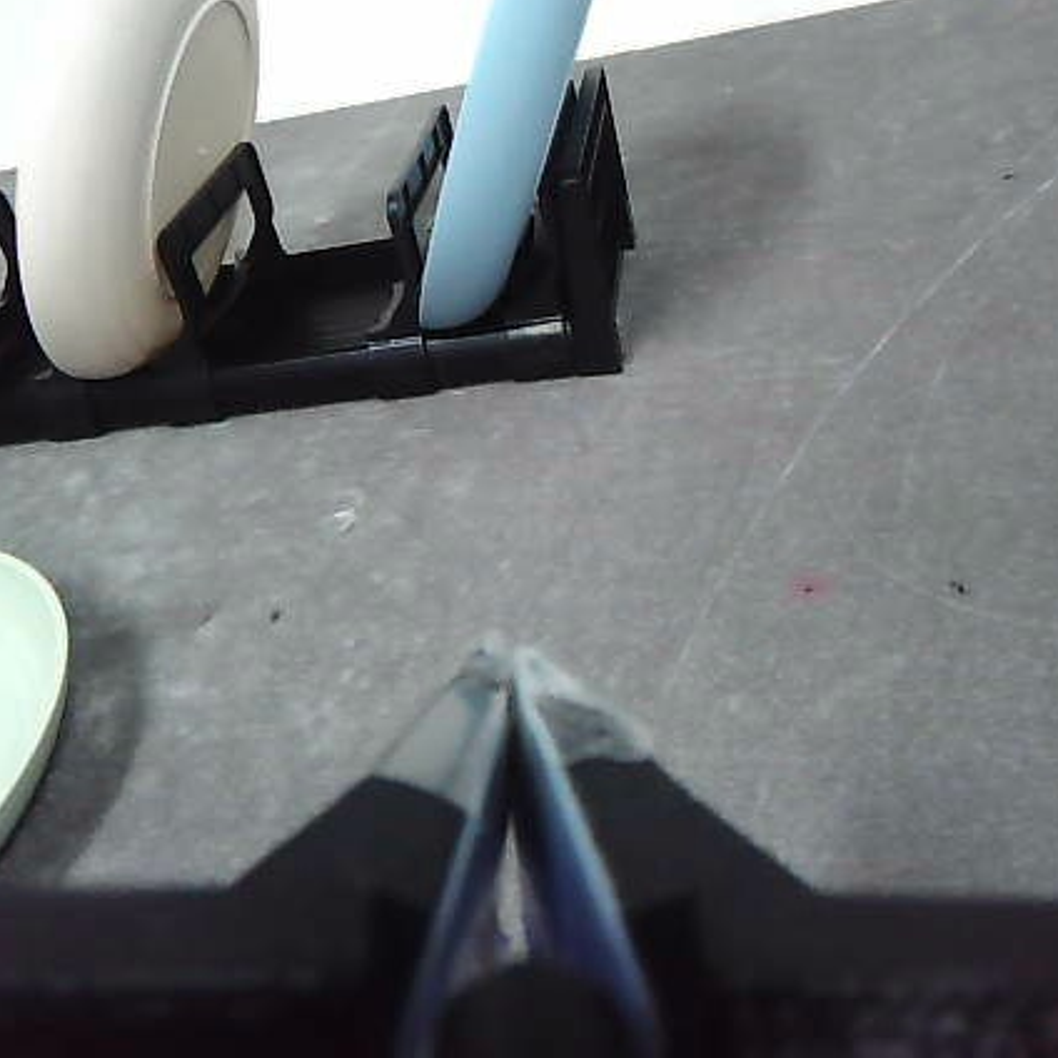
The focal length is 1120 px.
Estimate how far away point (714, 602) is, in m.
0.304
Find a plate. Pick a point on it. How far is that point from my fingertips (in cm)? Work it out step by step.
Where the fingertips would meet: pixel (512, 672), depth ≈ 13.4 cm
Plate: pixel (512, 98), depth ≈ 33.4 cm
Ahead = object depth - fingertip depth = 33.4 - 13.4 = 20.0 cm
Right of the fingertips ≈ 0.0 cm
Down from the fingertips ≈ -13.2 cm
Distance = √(ahead² + right² + down²) = √(20.0² + 0.0² + (-13.2)²) = 24.0 cm
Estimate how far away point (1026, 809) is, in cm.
23.3
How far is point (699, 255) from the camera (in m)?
0.473
